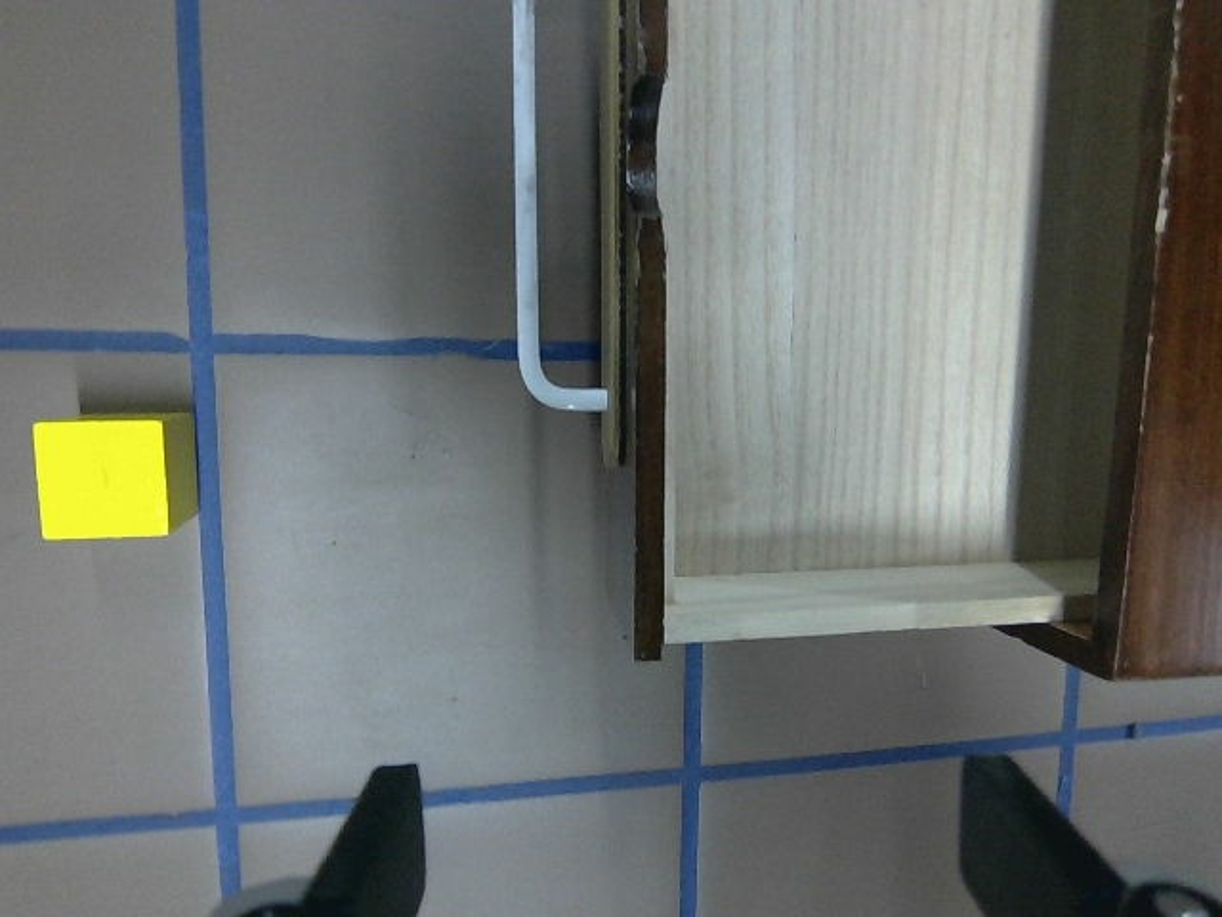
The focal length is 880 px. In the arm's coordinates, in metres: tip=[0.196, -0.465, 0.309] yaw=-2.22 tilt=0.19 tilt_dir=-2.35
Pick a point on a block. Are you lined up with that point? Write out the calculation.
Block: pixel (117, 472)
Spot straight below the gripper: (531, 496)
Gap right in the picture: about -0.180 m
Gap up in the picture: about 0.025 m
Picture right, in the arm's axes = (cos(yaw), sin(yaw)) = (cos(-2.22), sin(-2.22)) = (-0.605, -0.797)
Picture up, in the arm's axes = (-sin(yaw), cos(yaw)) = (0.797, -0.605)
Move = gap right * picture right + gap up * picture up = -0.180 * (-0.605, -0.797) + 0.025 * (0.797, -0.605) = (0.129, 0.128) m
New position = tip + move = (0.196, -0.465) + (0.129, 0.128) = (0.325, -0.337) m
Length of the move = sqrt(0.129^2 + 0.128^2) = 0.182 m
Lined up (within 0.02 m)? 0.182 >= 0.02, so no
